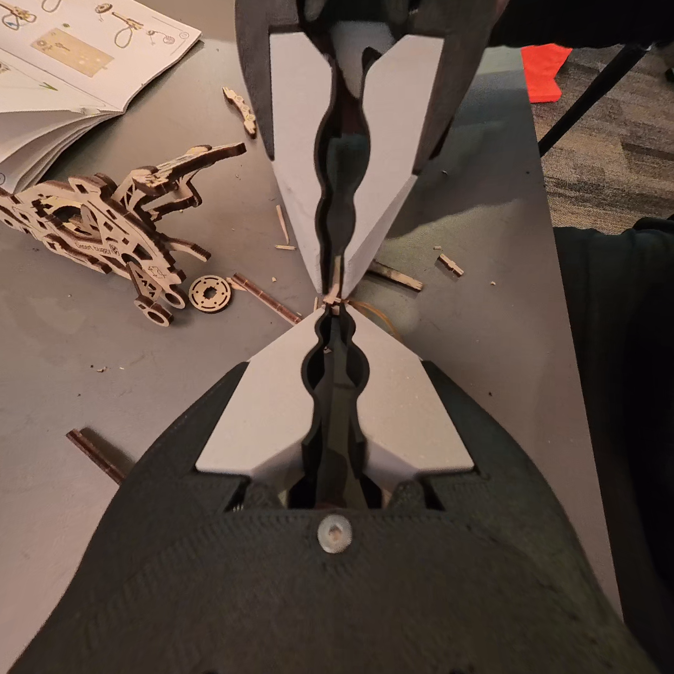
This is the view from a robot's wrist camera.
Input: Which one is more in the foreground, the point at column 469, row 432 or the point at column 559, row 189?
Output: The point at column 469, row 432.
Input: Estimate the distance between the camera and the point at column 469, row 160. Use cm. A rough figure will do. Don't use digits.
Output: Twenty-one centimetres.
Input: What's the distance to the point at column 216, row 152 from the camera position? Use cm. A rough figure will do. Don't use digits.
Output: Twelve centimetres.
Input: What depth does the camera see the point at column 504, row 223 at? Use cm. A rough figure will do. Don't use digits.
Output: Twenty centimetres.
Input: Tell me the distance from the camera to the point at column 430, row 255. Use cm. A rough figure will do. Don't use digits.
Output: Eighteen centimetres.
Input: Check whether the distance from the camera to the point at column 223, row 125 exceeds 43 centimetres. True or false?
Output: False.
